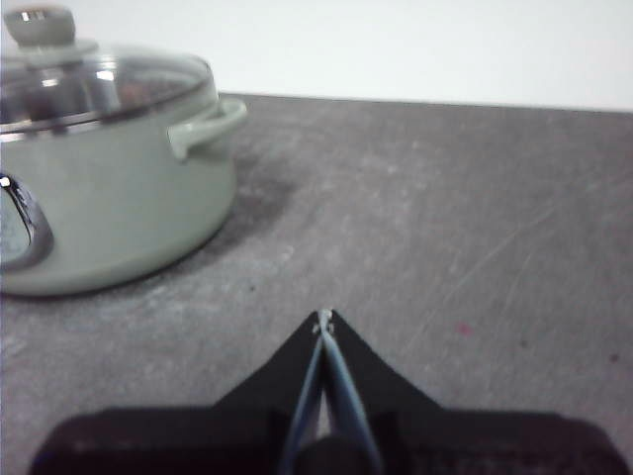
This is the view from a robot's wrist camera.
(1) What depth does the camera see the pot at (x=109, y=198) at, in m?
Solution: 0.299 m
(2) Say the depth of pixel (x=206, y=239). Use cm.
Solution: 38.3 cm
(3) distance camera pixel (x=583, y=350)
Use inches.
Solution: 11.2 in
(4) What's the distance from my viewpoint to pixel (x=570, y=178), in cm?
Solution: 48.5 cm
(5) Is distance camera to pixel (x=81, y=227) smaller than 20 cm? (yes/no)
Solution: No
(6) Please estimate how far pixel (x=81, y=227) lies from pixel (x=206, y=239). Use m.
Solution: 0.104 m
